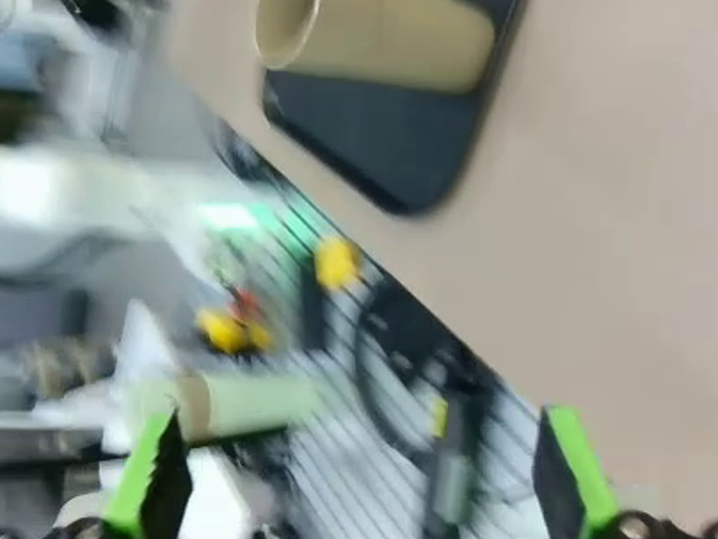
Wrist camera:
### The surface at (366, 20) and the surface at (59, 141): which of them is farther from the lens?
the surface at (59, 141)

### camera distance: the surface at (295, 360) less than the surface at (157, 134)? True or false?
true

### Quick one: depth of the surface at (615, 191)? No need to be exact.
0.4 meters

